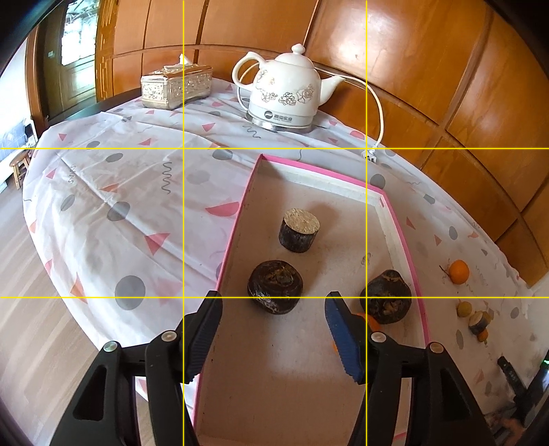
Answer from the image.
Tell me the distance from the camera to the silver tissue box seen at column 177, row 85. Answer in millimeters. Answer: Around 355 mm.
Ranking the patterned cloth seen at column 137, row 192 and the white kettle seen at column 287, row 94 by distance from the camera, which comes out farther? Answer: The white kettle.
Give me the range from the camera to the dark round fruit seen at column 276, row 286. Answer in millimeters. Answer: Around 146 mm.
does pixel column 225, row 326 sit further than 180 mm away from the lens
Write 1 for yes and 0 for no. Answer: 0
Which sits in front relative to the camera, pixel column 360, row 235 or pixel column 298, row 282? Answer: Pixel column 298, row 282.
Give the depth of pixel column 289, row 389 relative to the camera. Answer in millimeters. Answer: Around 122 mm.
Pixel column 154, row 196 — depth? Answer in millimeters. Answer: Around 209 mm.
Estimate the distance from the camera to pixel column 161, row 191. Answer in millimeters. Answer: Around 217 mm.
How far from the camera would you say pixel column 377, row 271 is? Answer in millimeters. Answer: Around 208 mm.
